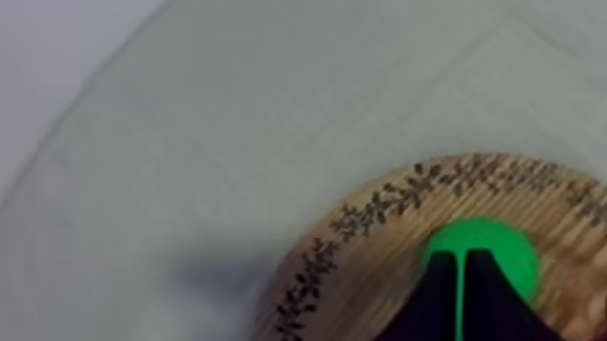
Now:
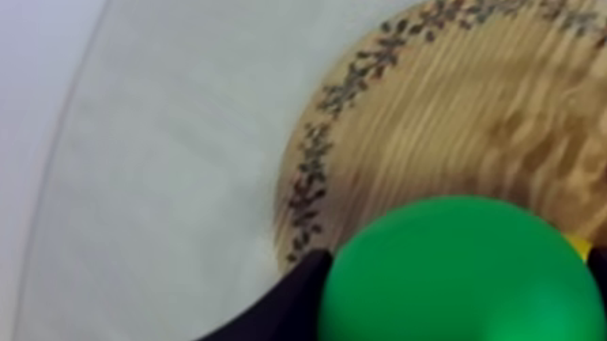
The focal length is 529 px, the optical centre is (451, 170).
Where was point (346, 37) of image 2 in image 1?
[378, 166]
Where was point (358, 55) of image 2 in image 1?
[385, 186]
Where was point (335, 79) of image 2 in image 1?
[357, 202]
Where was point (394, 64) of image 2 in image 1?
[416, 206]
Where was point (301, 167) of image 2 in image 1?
[298, 277]
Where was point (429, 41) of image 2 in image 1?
[456, 194]
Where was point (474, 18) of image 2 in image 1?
[503, 184]
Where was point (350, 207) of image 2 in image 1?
[339, 328]
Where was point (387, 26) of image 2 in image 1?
[420, 167]
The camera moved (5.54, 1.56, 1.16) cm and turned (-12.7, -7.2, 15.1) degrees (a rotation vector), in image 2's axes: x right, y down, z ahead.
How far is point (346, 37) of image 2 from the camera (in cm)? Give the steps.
In image 1: (378, 166)
Lens distortion: too large to triangulate
Depth by eye ≈ 35.3 cm
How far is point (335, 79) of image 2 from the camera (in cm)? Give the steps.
In image 1: (357, 202)
Lens distortion: small
Without the rotation = (357, 202) rotated by (12.7, 7.2, -15.1) degrees = (420, 100)
Shift in x = 420 - 335 = 85 px
Pixels from centre = 420 - 451 = -31 px
Depth = (focal length * move right - pixels from centre * move ahead) / shift = (529 * 5.54 - (-31) * 1.16) / 85 = (2930.66 - (-35.96)) / 85 = 2966.62 / 85 = 34.9 cm
